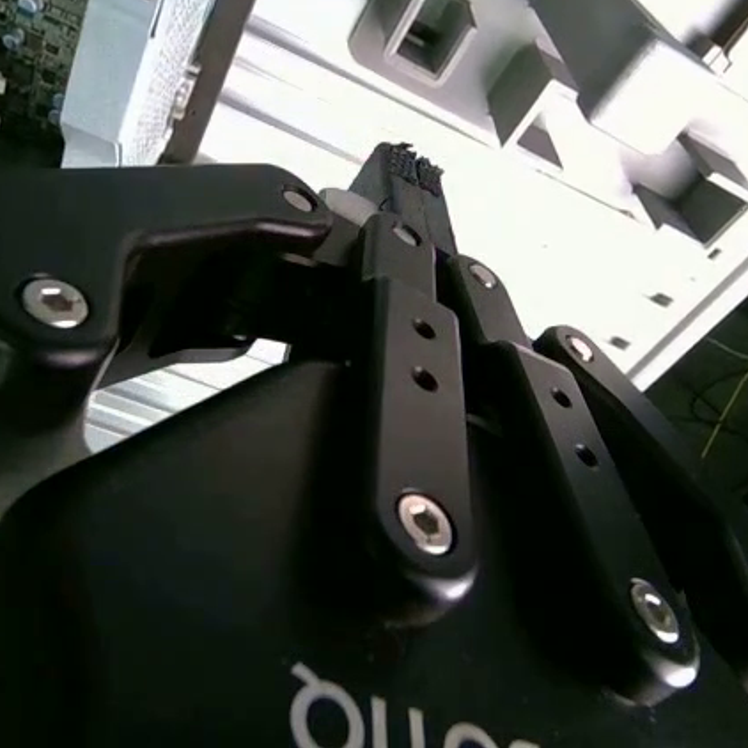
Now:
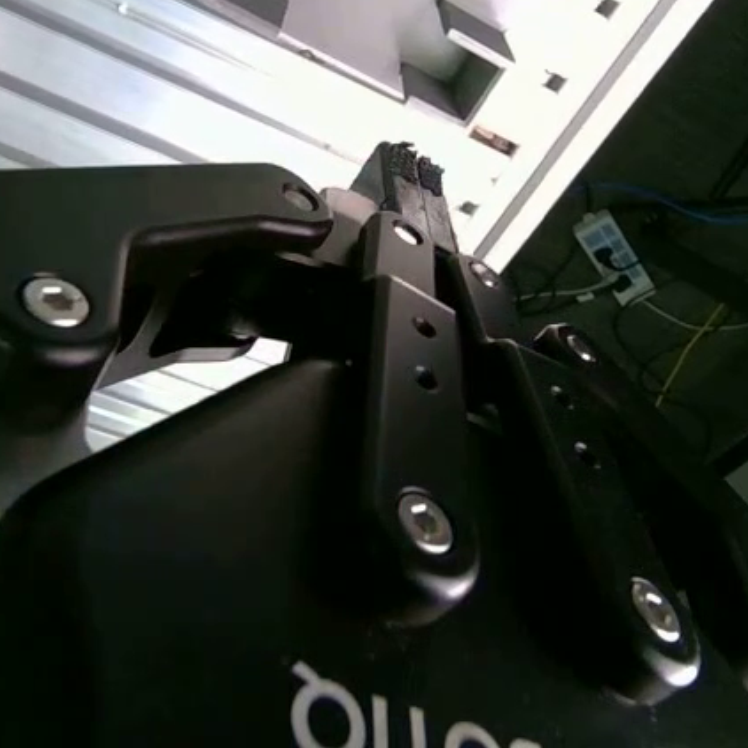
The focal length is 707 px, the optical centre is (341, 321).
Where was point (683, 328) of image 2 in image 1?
[739, 358]
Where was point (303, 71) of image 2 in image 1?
[541, 194]
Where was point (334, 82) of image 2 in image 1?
[566, 202]
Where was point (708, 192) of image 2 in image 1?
out of view
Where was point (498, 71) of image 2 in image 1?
[742, 209]
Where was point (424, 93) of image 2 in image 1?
[665, 221]
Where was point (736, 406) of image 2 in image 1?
out of view
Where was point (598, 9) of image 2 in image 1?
out of view
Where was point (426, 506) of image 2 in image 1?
on the gripper
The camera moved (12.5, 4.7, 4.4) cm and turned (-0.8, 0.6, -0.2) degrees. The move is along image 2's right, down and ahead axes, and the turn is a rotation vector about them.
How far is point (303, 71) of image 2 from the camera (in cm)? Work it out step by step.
In image 1: (541, 194)
Lens distortion: small
Without the rotation = (541, 194) rotated by (0.8, -0.6, 0.2) degrees = (534, 185)
Parallax in x = 534 - 303 = 231 px
Pixels from centre = 534 - 341 = 193 px
Depth = (focal length · move right - pixels from centre · move ahead) / parallax = (707 · 12.5 - 193 · 4.4) / 231 = (8837.5 - 849.2) / 231 = 7988.3 / 231 = 34.6 cm
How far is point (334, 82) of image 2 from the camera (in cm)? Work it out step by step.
In image 1: (566, 202)
Lens distortion: small
Without the rotation = (566, 202) rotated by (0.8, -0.6, 0.2) degrees = (559, 193)
Parallax in x = 559 - 334 = 225 px
Pixels from centre = 559 - 341 = 218 px
Depth = (focal length · move right - pixels from centre · move ahead) / parallax = (707 · 12.5 - 218 · 4.4) / 225 = (8837.5 - 959.2) / 225 = 7878.3 / 225 = 35.0 cm
